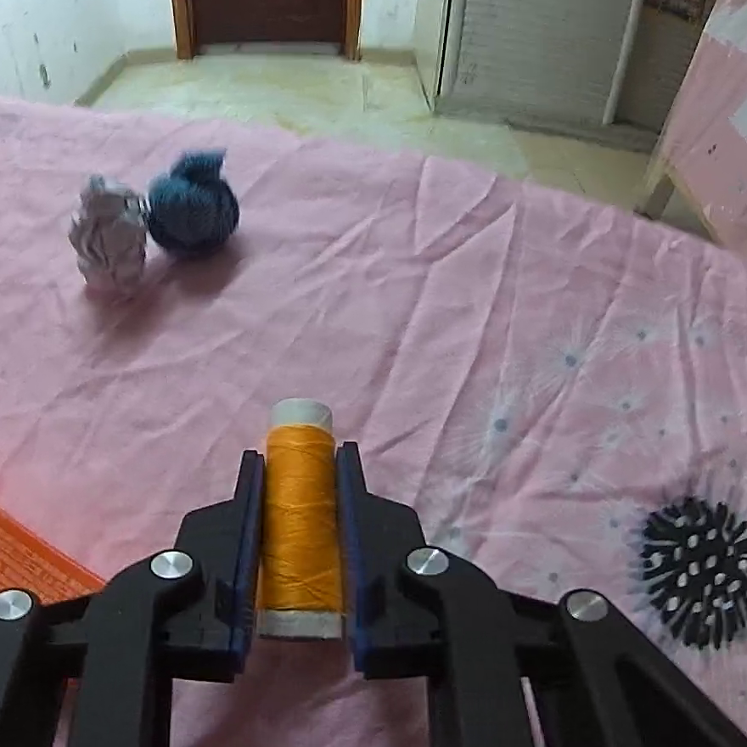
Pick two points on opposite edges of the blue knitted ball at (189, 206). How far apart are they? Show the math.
Real span ≈ 3.6 cm
Edges: (177, 160), (203, 255)
Span in pixels = √((203 − 177)² + (255 − 160)²) = 98 px
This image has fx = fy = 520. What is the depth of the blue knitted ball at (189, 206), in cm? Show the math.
Distance from the camera = focal length × real span ÷ span in pixels = 520 × 3.6 ÷ 98 = 19.1 cm
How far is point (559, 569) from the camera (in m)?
0.11
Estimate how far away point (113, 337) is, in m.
0.17
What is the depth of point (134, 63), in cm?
233.0
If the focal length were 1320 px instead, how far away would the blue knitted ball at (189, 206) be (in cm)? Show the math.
Distance from the camera = focal length × real span ÷ span in pixels = 1320 × 3.6 ÷ 98 = 48.5 cm
